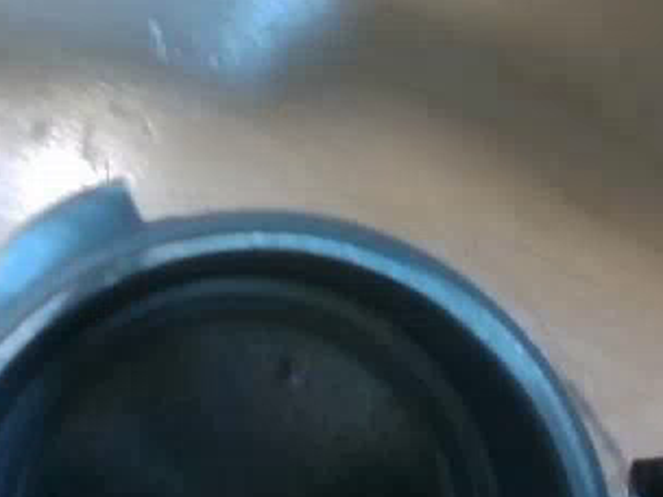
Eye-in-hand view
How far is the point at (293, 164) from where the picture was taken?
24.7 cm

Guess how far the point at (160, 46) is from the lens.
24.4 cm

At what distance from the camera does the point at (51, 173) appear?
25.2 cm

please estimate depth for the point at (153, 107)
24.7 cm

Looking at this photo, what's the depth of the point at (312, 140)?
24.6 cm

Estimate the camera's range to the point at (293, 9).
24.0 cm

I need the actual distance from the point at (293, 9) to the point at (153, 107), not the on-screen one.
3.2 cm

